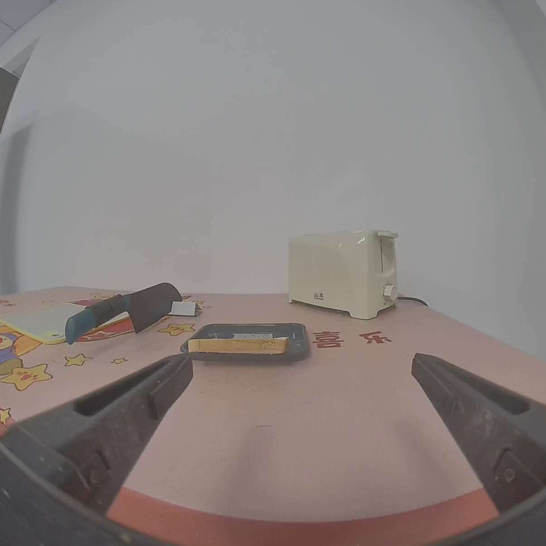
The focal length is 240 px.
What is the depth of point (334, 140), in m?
0.665
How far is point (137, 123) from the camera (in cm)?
66.4
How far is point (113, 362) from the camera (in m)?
0.208
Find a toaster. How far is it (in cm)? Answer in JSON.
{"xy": [345, 270], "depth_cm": 42.2}
